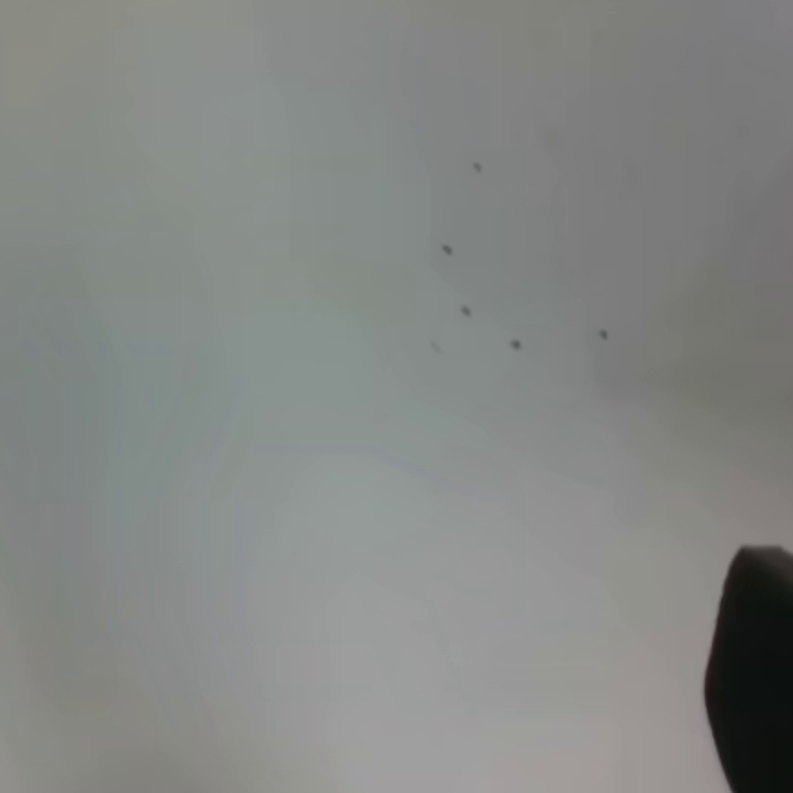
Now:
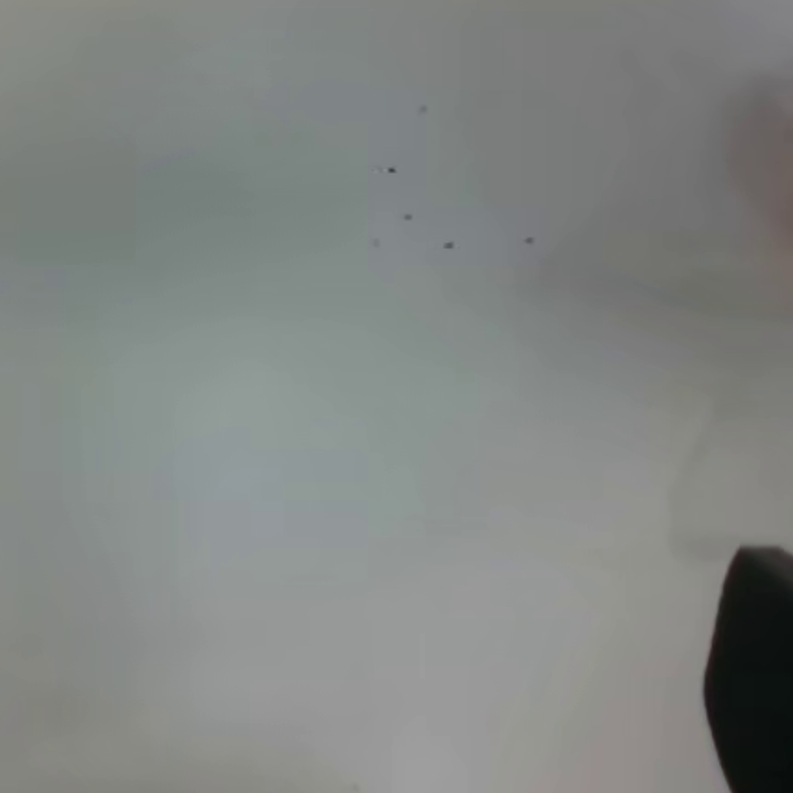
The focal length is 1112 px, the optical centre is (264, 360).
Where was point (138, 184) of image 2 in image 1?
[151, 280]
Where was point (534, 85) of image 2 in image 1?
[610, 121]
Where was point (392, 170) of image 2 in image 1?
[444, 247]
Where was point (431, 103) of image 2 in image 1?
[486, 154]
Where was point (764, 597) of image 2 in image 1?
on the gripper
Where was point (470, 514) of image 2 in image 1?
[549, 666]
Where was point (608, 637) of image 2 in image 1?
out of view
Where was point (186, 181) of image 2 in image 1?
[205, 272]
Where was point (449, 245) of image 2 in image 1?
[516, 344]
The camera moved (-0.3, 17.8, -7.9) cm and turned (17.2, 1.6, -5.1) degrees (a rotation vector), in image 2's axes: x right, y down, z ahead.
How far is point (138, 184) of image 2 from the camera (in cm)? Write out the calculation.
Same point in image 1: (151, 280)
Lens distortion: small
Corrected for the turn = (151, 280) rotated by (-17.2, -1.6, 5.1) degrees = (109, 607)
Shift in y = 607 − 184 = 423 px
Pixels from centre = 607 − 360 = 247 px
Depth = (focal length × move down − pixels from centre × move ahead) / shift = (1112 × 17.8 − 247 × (-7.9)) / 423 = (19793.6 − (-1951.3)) / 423 = 21744.9 / 423 = 51.4 cm
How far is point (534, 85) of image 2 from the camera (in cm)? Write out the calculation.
Same point in image 1: (610, 121)
Lens distortion: small
Corrected for the turn = (610, 121) rotated by (-17.2, -1.6, 5.1) degrees = (576, 488)
Shift in y = 488 − 85 = 403 px
Pixels from centre = 488 − 360 = 128 px
Depth = (focal length × move down − pixels from centre × move ahead) / shift = (1112 × 17.8 − 128 × (-7.9)) / 403 = (19793.6 − (-1011.2)) / 403 = 20804.8 / 403 = 51.6 cm
